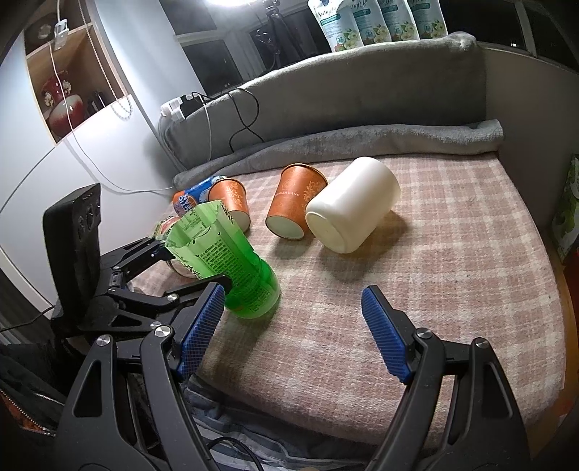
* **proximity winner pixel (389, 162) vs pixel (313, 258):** pixel (313, 258)
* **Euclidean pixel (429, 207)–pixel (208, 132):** 53.3 cm
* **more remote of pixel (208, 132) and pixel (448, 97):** pixel (208, 132)
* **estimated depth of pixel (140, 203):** 57.8 cm
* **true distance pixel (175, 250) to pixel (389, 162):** 34.0 cm
